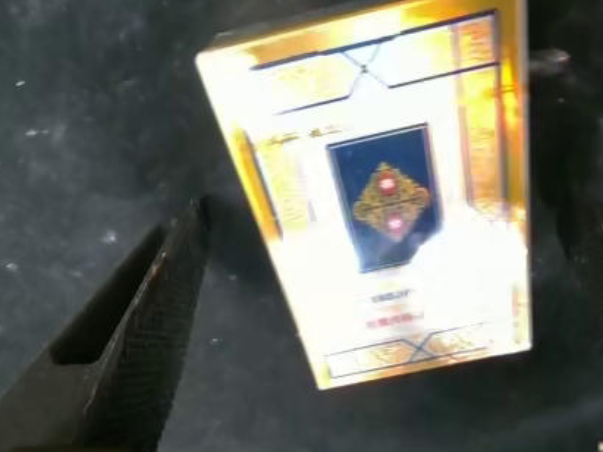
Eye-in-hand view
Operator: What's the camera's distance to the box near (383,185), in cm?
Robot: 10.1cm
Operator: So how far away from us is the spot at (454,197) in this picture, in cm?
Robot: 10.2cm
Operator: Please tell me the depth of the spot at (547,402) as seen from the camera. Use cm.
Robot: 15.5cm
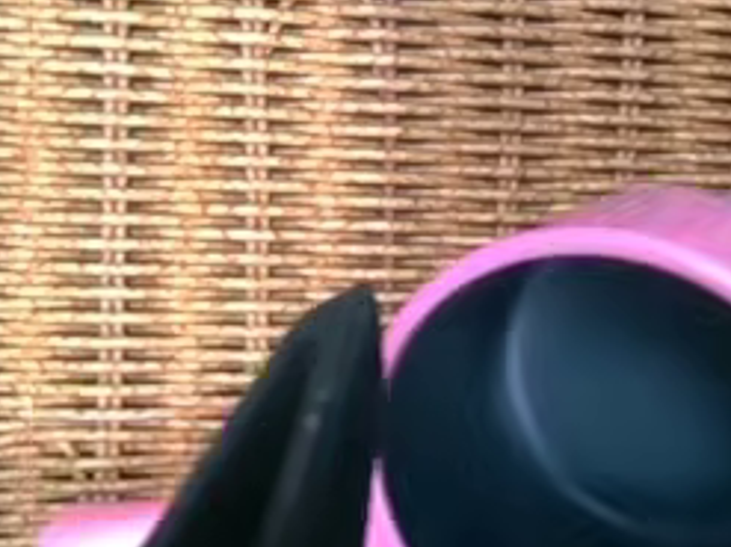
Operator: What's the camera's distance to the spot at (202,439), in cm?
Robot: 22.2cm
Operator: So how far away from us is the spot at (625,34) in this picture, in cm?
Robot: 22.4cm
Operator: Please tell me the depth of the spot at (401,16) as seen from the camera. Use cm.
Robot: 22.1cm
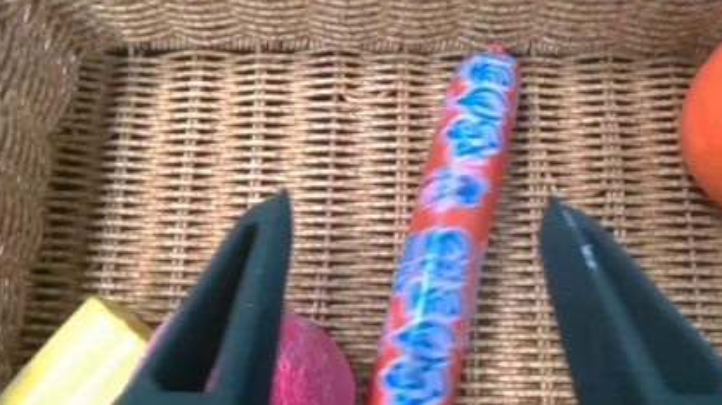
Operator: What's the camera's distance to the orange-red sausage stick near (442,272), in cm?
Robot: 19.6cm
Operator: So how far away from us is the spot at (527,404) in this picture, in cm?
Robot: 20.5cm
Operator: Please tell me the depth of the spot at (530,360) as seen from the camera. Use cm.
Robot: 21.1cm
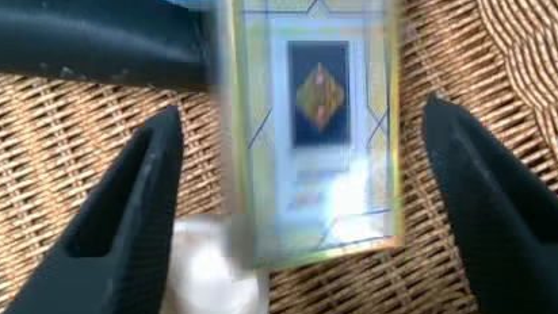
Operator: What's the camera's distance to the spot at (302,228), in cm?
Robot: 15.7cm
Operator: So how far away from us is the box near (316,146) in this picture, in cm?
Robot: 15.4cm
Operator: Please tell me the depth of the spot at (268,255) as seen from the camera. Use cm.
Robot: 15.6cm
